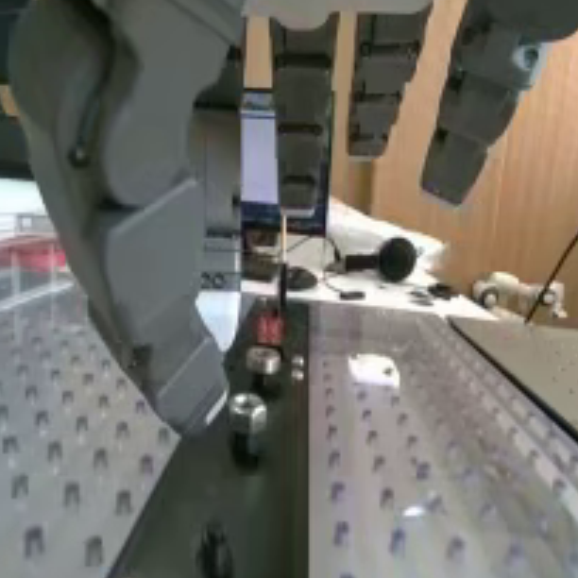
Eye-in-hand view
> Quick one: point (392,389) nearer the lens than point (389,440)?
no
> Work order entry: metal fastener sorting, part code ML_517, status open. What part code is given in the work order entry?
The part code is ML_517.
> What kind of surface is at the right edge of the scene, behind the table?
There is a wood-panelled wall with a light brown finish.
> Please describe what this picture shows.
A grey robotic hand reaches down over a dark strip holding shiny metal hardware, between clear panels with rows of small pegs or holes, with a cluttered white table behind.
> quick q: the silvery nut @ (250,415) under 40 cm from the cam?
yes
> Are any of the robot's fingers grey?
Yes, the robot's fingers are grey.
